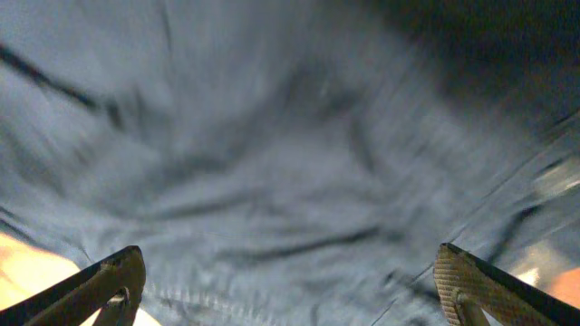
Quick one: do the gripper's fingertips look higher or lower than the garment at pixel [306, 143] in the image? lower
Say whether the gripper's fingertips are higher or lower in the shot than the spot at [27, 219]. lower
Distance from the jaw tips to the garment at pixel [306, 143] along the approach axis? about 0.10 m
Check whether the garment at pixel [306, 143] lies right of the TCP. yes
